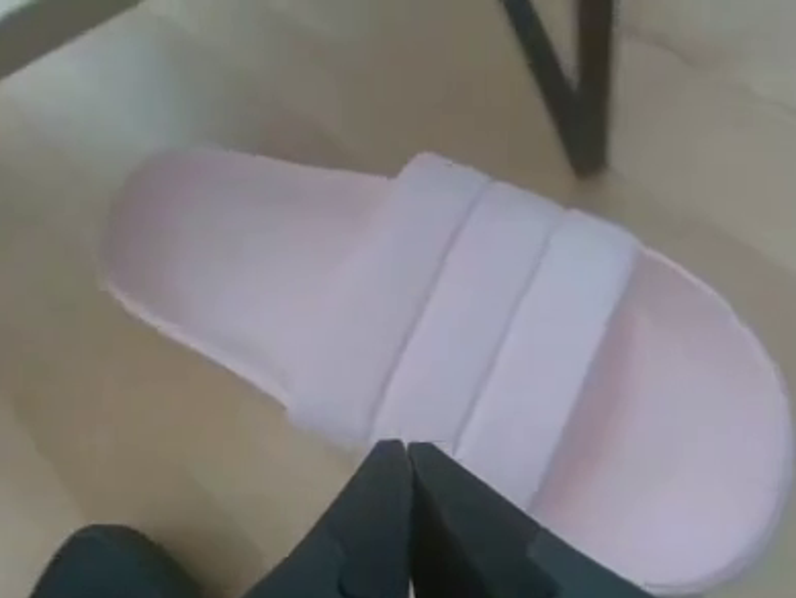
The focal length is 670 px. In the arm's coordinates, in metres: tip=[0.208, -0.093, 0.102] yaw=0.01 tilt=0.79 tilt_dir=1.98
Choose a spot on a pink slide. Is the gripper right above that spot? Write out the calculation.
Pink slide: pixel (438, 308)
Going straight down, the gripper lands at: (520, 548)
Error right in the picture ≈ -0.009 m
Error up in the picture ≈ 0.059 m
Picture right, in the arm's axes = (cos(yaw), sin(yaw)) = (cos(0.01), sin(0.01)) = (1.000, 0.010)
Picture up, in the arm's axes = (-sin(yaw), cos(yaw)) = (-0.010, 1.000)
Move = error right × picture right + error up × picture up = -0.009 × (1.000, 0.010) + 0.059 × (-0.010, 1.000) = (-0.010, 0.059) m
Goal = tip + move = (0.208, -0.093) + (-0.010, 0.059) = (0.198, -0.034) m
Distance to move = √((-0.010)² + 0.059²) = 0.060 m
Lined up (within 0.02 m)? 0.060 ≥ 0.02, so no
